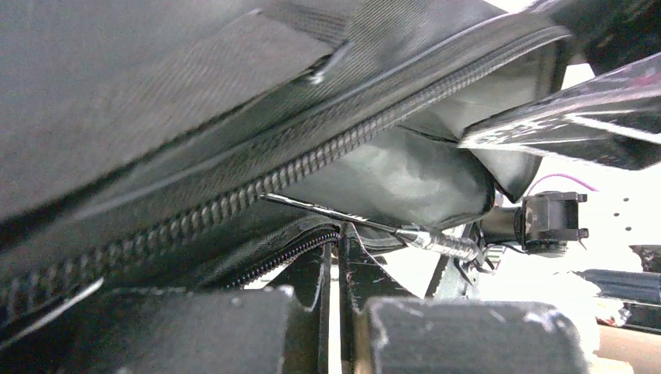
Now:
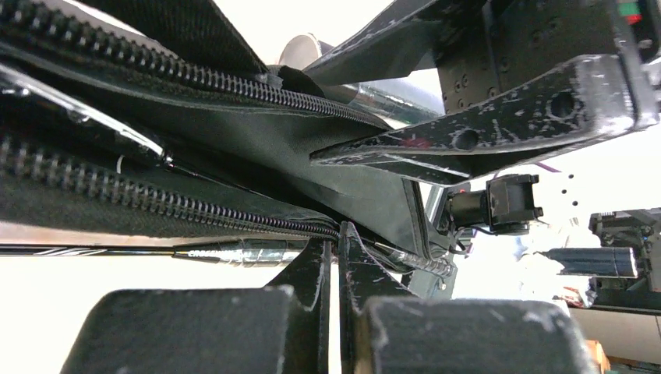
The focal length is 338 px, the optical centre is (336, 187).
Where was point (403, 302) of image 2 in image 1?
on the gripper
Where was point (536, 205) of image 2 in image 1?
[581, 225]
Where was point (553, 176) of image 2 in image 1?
[603, 197]
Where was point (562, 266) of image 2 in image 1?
[598, 289]
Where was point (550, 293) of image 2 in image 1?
[582, 316]
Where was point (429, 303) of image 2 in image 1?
on the gripper
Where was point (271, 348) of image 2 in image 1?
on the gripper
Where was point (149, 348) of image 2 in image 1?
on the gripper
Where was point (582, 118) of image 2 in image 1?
out of view
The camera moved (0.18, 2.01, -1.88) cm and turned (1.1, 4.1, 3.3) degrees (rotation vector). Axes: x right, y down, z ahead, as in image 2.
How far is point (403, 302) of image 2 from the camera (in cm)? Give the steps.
Same point in image 1: it moves with the camera, so can't triangulate
Estimated depth ≈ 3.3 cm
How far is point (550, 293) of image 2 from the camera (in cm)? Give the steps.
Same point in image 1: (582, 316)
Lens distortion: small
Without the rotation = (582, 316) rotated by (-1.1, -4.1, -3.3) degrees = (555, 304)
Parallax in y = 304 − 293 = 11 px
Pixels from centre = 304 − 187 = 117 px
Depth = (focal length × move down − pixels from centre × move ahead) / parallax = (338 × 2.01 − 117 × (-1.88)) / 11 = (679.38 − (-219.96)) / 11 = 899.34 / 11 = 81.8 cm
